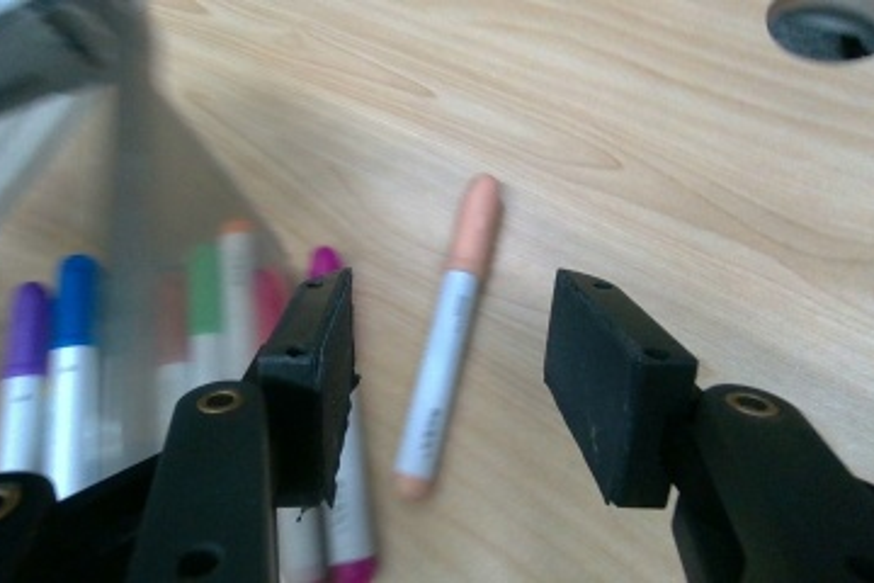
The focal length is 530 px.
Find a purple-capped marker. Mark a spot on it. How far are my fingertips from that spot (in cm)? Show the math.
Where the fingertips would meet: pixel (441, 322), depth ≈ 11.2 cm
Purple-capped marker: pixel (23, 375), depth ≈ 22.8 cm
Ahead = object depth − fingertip depth = 22.8 − 11.2 = 11.6 cm
Right of the fingertips ≈ -17.3 cm
Down from the fingertips ≈ 3.0 cm
Total distance = √(ahead² + right² + down²) = √(11.6² + (-17.3)² + 3.0²) = 21.0 cm
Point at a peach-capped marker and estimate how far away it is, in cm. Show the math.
Position in the image: (469, 253)
Edge pixels: (408, 495), (489, 175)
Size in the image = √((489 − 408)² + (495 − 175)²) = 330 px
True size ≈ 13.7 cm
Distance from the camera = focal length × true size / size in the image = 530 × 13.7 / 330 = 22.0 cm
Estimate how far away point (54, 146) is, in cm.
32.9
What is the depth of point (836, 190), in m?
0.199
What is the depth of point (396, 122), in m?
0.265
